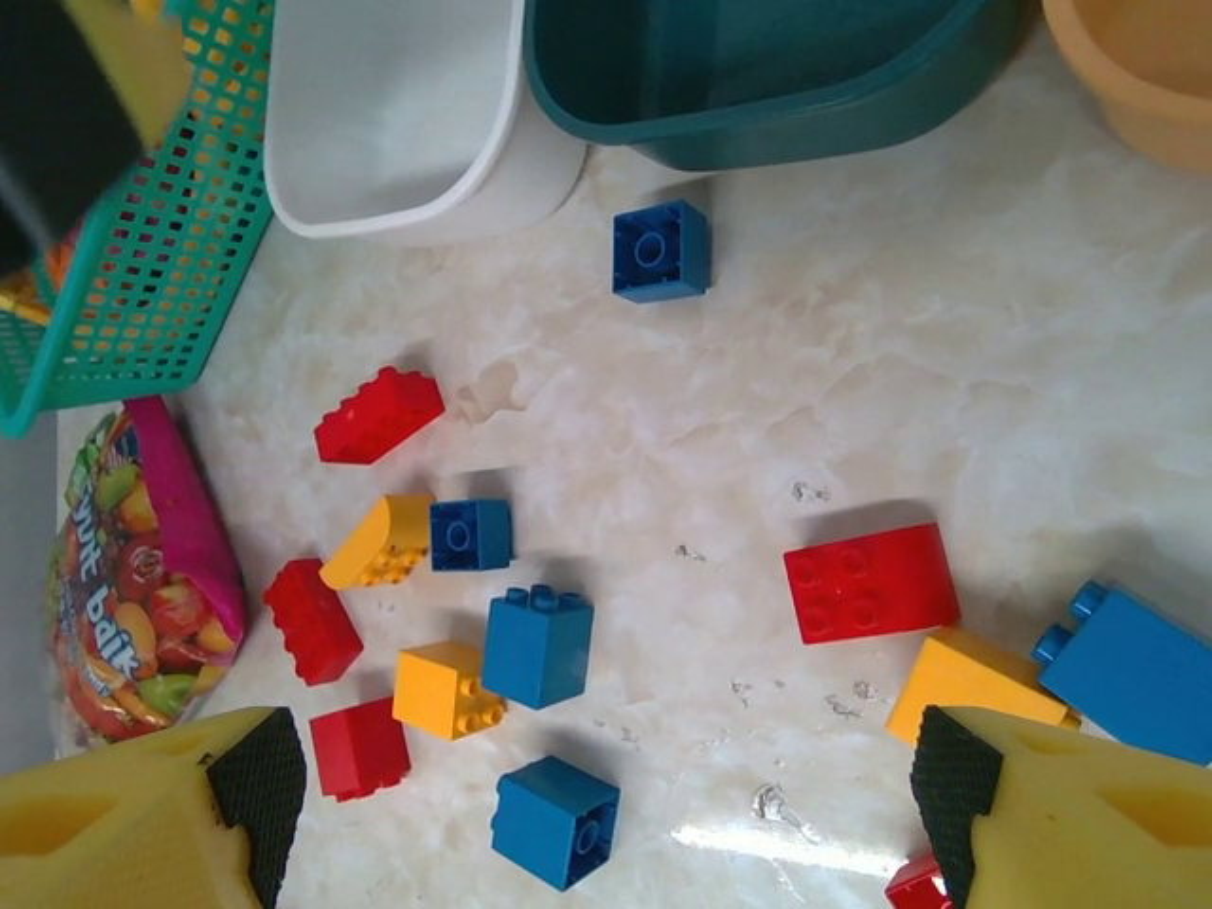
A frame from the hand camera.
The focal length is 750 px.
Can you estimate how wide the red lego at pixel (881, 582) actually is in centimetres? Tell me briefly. My estimate is 3.1 cm.
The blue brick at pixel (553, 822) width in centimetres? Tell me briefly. Best guess: 5.1 cm.
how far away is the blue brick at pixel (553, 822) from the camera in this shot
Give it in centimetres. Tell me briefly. About 28.7 cm from the camera.
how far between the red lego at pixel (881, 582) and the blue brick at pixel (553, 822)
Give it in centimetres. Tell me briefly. Around 15.7 cm, point to point.
